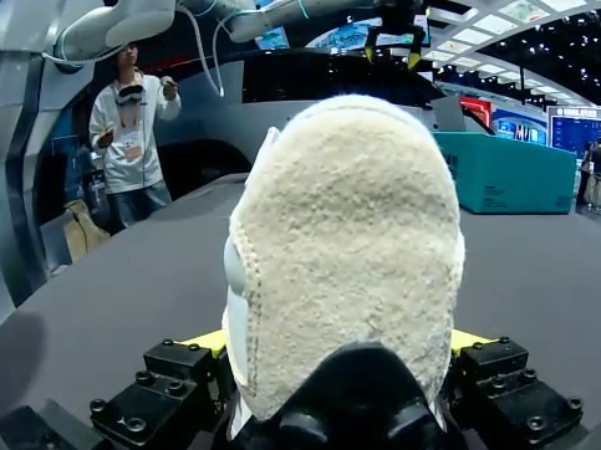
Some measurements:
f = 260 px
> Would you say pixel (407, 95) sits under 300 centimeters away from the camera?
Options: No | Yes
Yes
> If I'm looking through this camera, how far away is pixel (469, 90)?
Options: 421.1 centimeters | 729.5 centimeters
421.1 centimeters
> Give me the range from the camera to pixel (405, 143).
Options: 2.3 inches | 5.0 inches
2.3 inches
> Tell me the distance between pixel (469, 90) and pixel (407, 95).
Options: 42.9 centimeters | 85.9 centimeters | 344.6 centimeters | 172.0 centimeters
344.6 centimeters
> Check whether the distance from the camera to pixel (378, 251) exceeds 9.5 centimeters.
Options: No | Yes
No
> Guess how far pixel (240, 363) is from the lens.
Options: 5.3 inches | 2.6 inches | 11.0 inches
2.6 inches
